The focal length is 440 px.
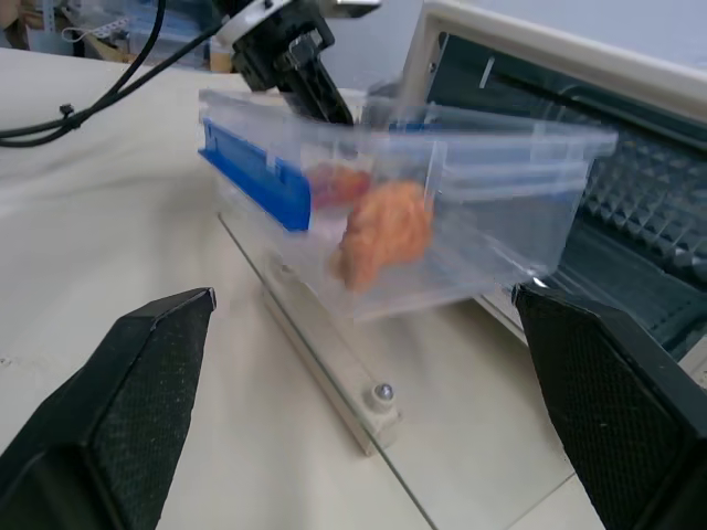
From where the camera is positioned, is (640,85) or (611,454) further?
(640,85)

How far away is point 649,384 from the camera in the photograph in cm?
6.1

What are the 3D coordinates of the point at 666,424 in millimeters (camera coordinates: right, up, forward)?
(42, -21, 57)

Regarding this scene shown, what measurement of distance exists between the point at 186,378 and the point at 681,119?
0.906 ft

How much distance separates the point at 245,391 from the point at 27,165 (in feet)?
0.964

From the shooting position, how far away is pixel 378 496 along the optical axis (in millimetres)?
195

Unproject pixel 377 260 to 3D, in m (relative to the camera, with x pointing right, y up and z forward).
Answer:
(0.012, 0.002, 0.178)

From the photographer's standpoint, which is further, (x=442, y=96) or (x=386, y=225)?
(x=442, y=96)

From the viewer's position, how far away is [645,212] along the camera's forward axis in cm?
30.4

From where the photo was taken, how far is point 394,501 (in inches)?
7.63

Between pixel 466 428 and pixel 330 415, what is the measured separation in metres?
0.073

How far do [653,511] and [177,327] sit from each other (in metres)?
0.080

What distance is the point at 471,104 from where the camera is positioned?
13.02 inches

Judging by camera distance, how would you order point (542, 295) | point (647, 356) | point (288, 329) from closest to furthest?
point (647, 356)
point (542, 295)
point (288, 329)

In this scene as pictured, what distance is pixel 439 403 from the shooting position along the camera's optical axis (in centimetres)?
24.2

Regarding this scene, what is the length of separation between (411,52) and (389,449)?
28.1 centimetres

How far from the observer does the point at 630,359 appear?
65 millimetres

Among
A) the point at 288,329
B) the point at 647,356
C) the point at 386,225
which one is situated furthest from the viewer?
the point at 288,329

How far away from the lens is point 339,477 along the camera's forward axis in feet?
0.651

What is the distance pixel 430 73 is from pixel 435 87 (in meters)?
0.015

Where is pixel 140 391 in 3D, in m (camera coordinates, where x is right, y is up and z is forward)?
(-0.031, -0.019, 0.066)

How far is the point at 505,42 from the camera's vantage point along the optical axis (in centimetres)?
28.0

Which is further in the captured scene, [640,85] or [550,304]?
[640,85]
